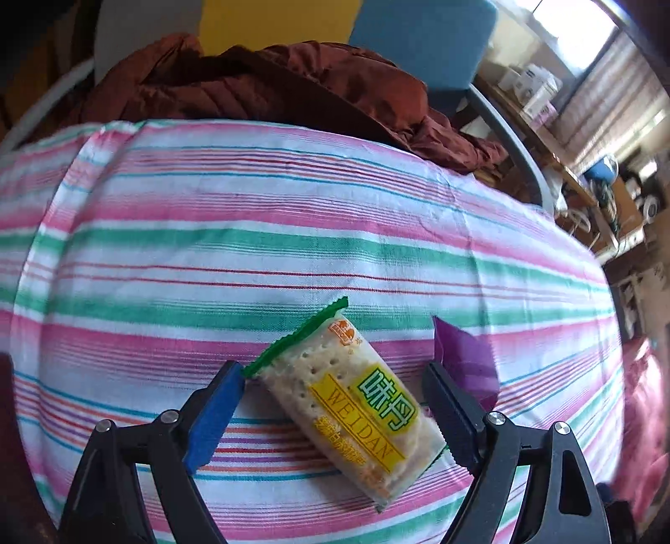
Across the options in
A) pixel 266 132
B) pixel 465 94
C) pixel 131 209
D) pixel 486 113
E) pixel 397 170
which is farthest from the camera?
pixel 465 94

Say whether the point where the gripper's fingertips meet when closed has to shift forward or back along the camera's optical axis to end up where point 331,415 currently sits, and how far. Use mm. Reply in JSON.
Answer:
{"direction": "back", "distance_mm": 22}

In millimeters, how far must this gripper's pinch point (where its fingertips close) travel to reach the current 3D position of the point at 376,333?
32

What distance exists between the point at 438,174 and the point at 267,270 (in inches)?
7.63

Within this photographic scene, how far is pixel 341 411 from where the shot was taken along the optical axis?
110mm

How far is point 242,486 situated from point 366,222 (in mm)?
179

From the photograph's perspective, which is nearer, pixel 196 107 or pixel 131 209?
pixel 131 209

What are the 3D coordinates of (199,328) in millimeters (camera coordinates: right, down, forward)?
(-70, 18, 121)

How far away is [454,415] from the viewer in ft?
0.258

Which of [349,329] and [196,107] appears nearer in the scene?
[349,329]

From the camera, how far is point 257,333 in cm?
12.9

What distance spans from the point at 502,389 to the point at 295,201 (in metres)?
0.207

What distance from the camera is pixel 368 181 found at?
0.623 feet

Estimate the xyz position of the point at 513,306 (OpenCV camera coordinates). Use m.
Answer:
(0.161, 0.012, 0.189)

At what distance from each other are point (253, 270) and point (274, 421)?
8.2 centimetres

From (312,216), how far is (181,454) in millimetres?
149

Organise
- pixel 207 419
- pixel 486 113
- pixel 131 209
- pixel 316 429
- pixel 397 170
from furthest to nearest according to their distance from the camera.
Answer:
pixel 486 113, pixel 397 170, pixel 131 209, pixel 316 429, pixel 207 419

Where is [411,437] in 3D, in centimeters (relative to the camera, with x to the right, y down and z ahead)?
(3.9, 7.3, 11.2)

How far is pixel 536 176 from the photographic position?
14.59 inches

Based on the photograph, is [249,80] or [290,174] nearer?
[290,174]

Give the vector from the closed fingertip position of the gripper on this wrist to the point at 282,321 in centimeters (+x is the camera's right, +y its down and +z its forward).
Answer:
(-2.7, -2.0, 0.5)

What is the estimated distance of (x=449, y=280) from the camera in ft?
0.579

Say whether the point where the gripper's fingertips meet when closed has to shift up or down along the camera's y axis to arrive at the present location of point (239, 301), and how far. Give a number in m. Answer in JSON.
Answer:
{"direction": "up", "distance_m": 0.031}

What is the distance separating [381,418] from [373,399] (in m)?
0.010

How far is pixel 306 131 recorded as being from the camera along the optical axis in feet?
0.658

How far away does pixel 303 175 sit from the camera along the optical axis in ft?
0.575

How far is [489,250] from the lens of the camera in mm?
203
